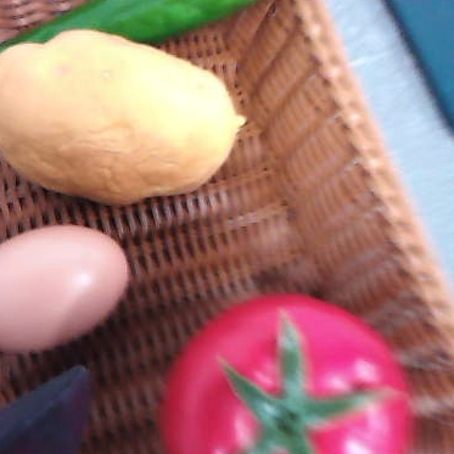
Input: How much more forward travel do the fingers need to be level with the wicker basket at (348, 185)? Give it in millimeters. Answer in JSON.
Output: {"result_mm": 112}
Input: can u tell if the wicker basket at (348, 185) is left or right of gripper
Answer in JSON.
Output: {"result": "right"}
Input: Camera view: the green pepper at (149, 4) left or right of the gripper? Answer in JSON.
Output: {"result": "left"}
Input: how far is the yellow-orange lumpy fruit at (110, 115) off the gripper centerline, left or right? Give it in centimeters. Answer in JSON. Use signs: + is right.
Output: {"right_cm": -6.5}
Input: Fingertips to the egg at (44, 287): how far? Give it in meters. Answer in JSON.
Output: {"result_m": 0.117}
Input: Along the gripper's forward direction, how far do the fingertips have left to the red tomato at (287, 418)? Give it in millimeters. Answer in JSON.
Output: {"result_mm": 31}
